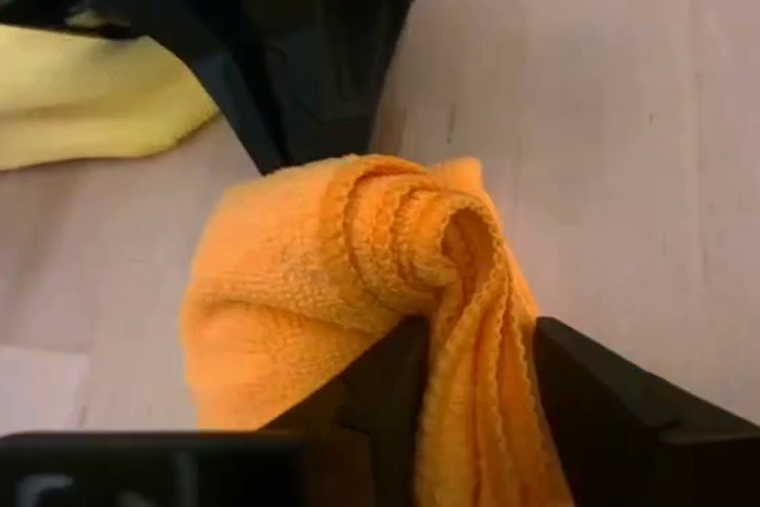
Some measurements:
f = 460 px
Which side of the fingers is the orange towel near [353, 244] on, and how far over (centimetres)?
left by 3.0 centimetres

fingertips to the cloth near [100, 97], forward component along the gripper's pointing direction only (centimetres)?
about 7.0 centimetres

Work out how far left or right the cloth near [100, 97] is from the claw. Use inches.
left by 5.1 inches

